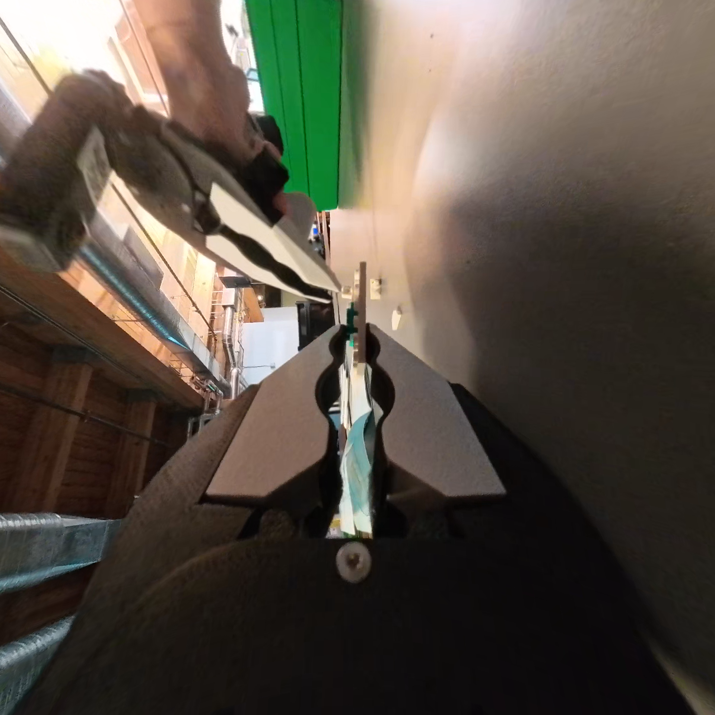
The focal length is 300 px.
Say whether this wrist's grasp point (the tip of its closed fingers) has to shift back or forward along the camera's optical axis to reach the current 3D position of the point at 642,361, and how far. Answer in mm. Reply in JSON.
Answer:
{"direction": "back", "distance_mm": 102}

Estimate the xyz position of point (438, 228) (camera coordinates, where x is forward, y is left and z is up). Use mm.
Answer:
(125, -33, 54)

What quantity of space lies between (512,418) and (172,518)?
0.086m

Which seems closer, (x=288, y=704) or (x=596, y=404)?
(x=288, y=704)

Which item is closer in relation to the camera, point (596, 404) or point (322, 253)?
point (596, 404)

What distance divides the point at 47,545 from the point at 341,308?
296.2 cm

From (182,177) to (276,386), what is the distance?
16.4 centimetres

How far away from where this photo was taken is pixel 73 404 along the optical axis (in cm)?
280.5

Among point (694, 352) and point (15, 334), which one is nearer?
point (694, 352)

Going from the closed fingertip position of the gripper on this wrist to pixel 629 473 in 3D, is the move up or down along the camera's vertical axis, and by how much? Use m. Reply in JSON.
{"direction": "down", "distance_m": 0.036}

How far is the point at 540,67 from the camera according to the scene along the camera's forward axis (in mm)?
66

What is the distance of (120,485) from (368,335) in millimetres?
4755

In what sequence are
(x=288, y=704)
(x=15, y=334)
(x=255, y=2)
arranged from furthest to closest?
1. (x=15, y=334)
2. (x=255, y=2)
3. (x=288, y=704)

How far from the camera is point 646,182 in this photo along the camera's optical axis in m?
0.047

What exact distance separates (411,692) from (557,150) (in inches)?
3.79

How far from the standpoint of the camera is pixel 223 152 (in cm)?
17.4

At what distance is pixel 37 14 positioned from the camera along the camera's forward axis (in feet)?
9.900

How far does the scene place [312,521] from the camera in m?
0.171

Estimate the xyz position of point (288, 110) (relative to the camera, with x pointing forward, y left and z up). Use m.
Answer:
(0.404, 0.092, 0.333)

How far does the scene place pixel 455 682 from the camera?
0.039 m

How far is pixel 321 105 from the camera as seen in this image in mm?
406

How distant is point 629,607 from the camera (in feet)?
0.178

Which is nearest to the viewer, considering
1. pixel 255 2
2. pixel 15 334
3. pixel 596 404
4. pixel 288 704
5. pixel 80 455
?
pixel 288 704

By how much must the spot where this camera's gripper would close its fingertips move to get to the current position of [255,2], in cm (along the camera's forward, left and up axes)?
(15.9, 10.6, 35.3)

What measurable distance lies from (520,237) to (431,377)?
47 mm

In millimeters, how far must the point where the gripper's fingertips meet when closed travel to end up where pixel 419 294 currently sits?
36

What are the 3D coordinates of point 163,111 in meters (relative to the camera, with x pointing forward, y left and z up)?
(4.788, 3.094, 3.926)
